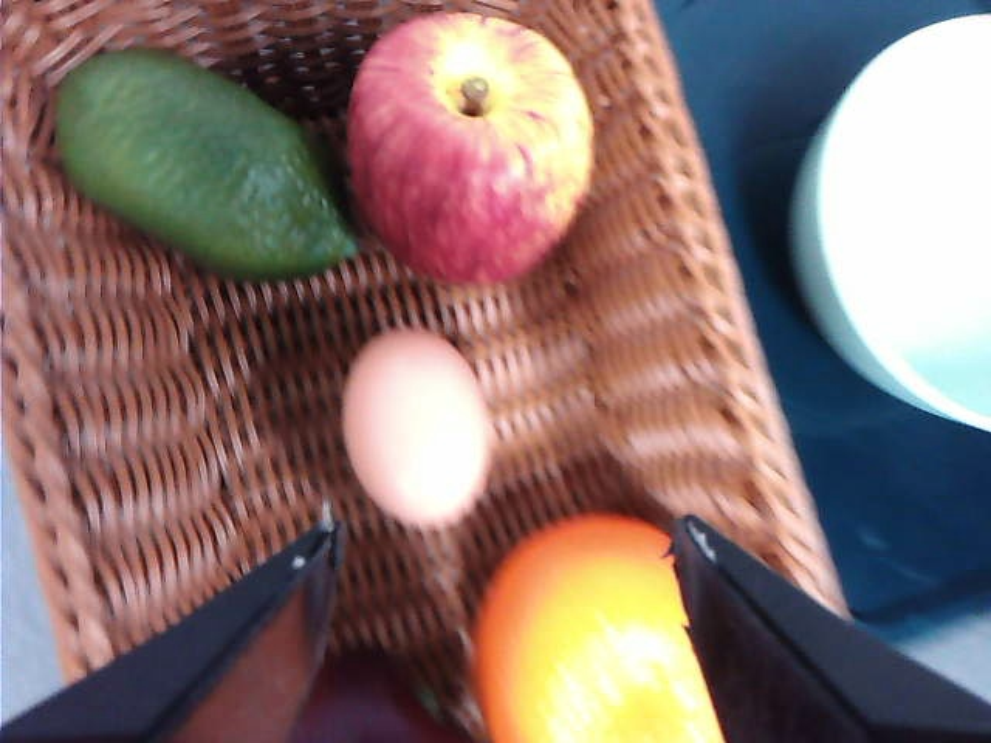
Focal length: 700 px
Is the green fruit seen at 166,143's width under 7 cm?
yes

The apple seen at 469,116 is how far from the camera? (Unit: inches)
7.2 in

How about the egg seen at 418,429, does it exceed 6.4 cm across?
no

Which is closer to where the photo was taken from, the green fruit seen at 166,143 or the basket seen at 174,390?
the green fruit

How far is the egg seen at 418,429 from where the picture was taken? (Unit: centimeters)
20.0 cm

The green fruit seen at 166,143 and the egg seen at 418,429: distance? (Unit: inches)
3.9 in

